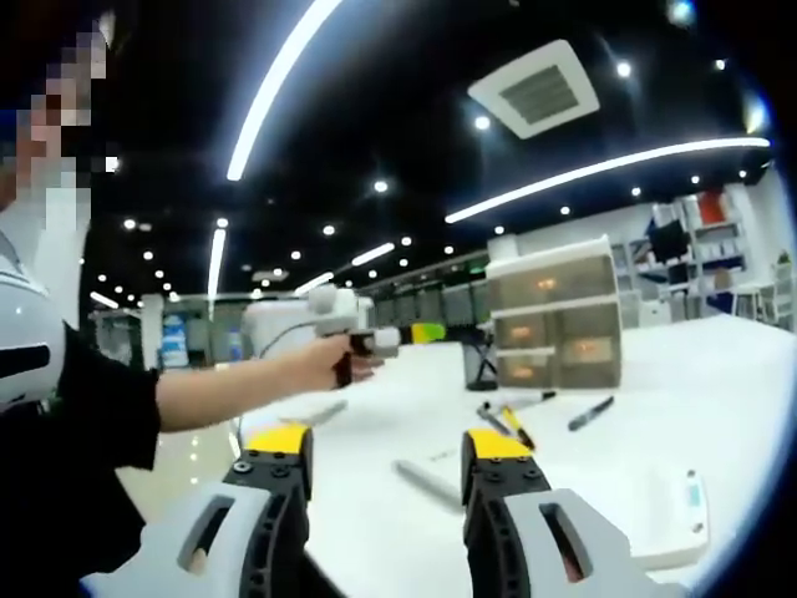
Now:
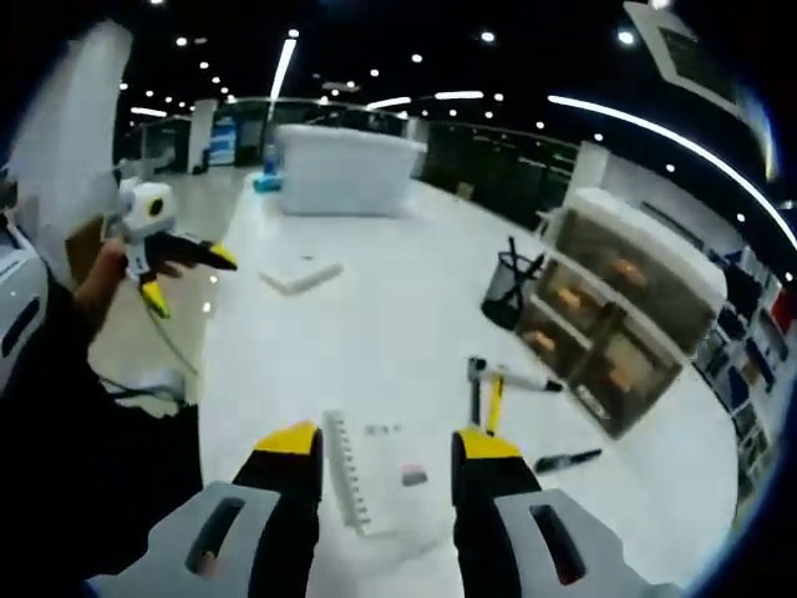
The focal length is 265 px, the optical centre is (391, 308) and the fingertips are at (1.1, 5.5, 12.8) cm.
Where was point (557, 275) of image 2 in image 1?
[505, 326]
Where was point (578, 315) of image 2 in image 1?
[533, 338]
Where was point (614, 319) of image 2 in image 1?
[556, 320]
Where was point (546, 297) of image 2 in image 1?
[506, 345]
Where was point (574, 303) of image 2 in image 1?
[526, 333]
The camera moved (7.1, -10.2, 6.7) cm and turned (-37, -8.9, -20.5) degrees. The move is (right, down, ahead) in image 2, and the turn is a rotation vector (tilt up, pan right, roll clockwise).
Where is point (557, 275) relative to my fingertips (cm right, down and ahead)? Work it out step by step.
In image 1: (505, 326)
Lens distortion: too large to triangulate
Estimated depth ≈ 28.2 cm
Right of the camera ≈ 20.7 cm
Down from the camera ≈ -4.1 cm
Offset = (right, down, depth) - fingertips = (20.7, -4.1, 28.2) - (1.1, 5.5, 12.8) = (19.6, -9.6, 15.4) cm
Between the fingers? no
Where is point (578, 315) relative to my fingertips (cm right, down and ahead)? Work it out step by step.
In image 1: (533, 338)
Lens distortion: too large to triangulate
Estimated depth ≈ 26.0 cm
Right of the camera ≈ 22.4 cm
Down from the camera ≈ 0.9 cm
Offset = (right, down, depth) - fingertips = (22.4, 0.9, 26.0) - (1.1, 5.5, 12.8) = (21.3, -4.6, 13.2) cm
Between the fingers? no
